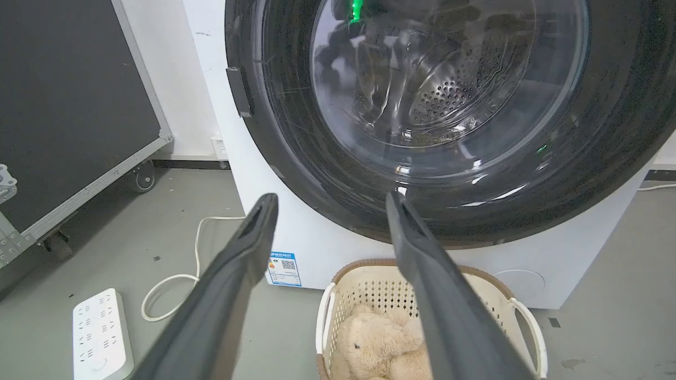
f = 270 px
Prompt: distance from the spot at [145, 67] to the spot at [515, 233]?
A) 123 centimetres
B) 244 centimetres
Response: A

Prompt: I want to know how far the spot at [579, 235] is from the camera.
A) 86 centimetres
B) 41 centimetres
C) 381 centimetres
D) 181 centimetres
Response: B

Prompt: which is nearer, the spot at [145, 67] or the spot at [228, 91]
A) the spot at [145, 67]
B) the spot at [228, 91]
Response: B

Prompt: Does the spot at [372, 178] lie beyond 20 centimetres of the camera?
A) Yes
B) No
Response: A

